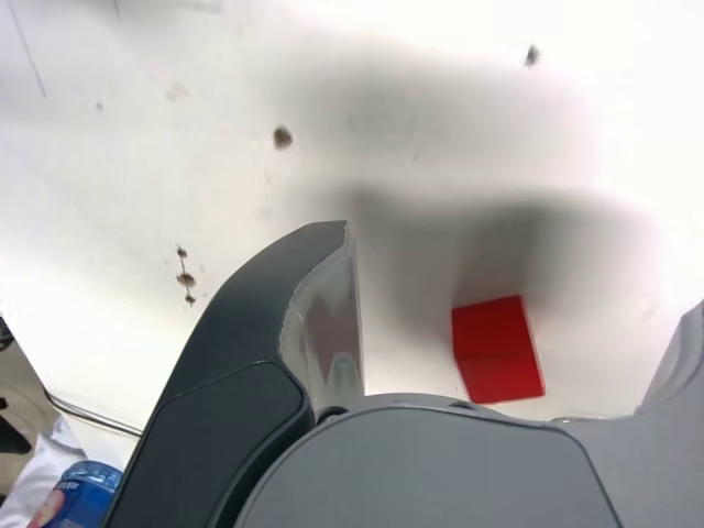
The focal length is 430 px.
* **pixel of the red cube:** 497,348
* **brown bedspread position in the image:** Not visible.
